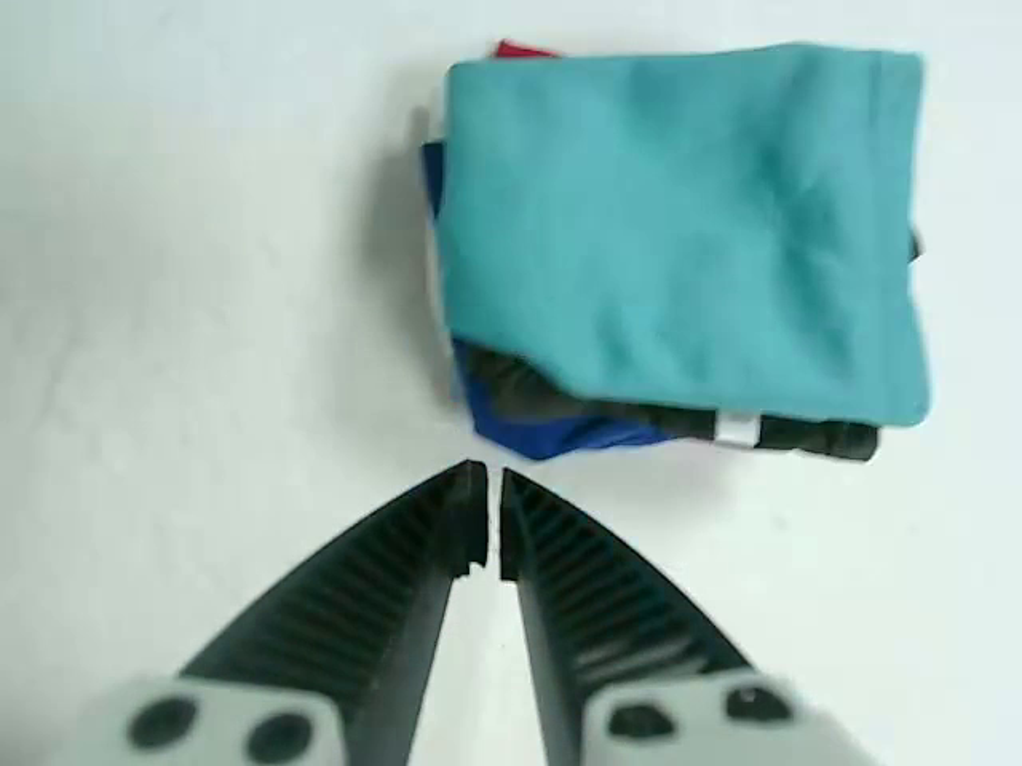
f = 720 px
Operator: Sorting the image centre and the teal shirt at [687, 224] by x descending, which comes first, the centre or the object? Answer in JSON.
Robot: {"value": "the object"}
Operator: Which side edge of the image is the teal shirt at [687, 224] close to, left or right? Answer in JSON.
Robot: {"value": "right"}
